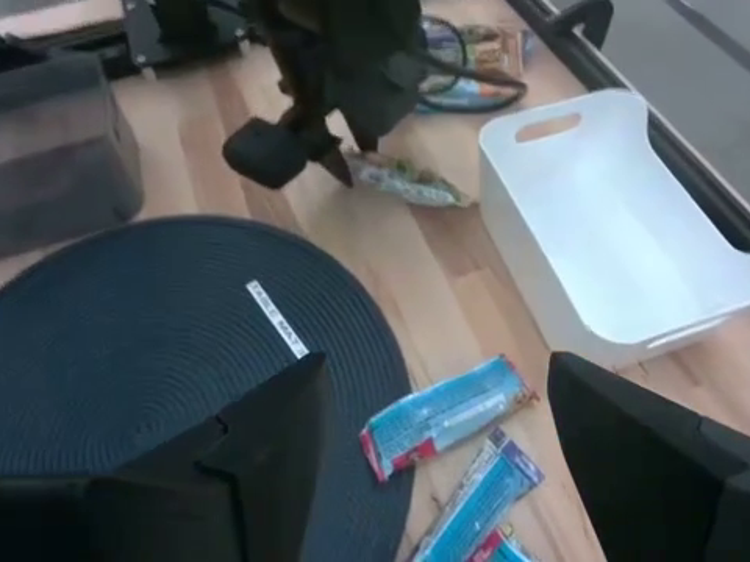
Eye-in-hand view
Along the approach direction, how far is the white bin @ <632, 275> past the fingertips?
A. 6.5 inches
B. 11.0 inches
B. 11.0 inches
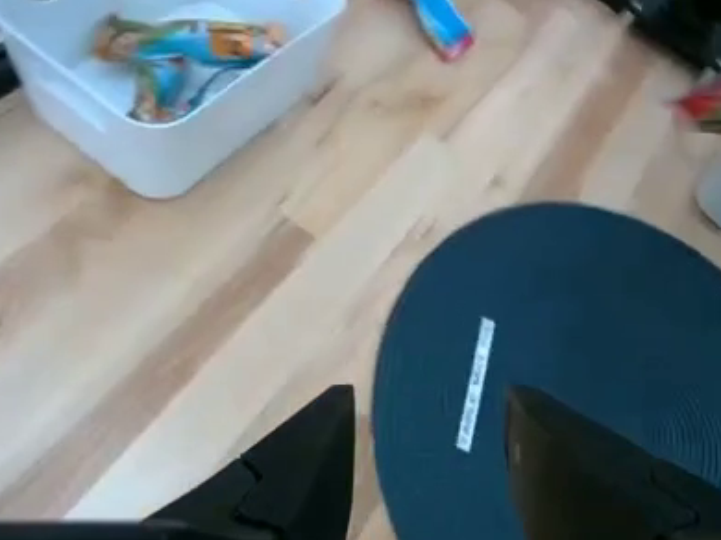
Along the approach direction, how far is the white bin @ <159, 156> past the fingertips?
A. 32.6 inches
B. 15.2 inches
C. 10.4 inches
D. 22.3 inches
C. 10.4 inches
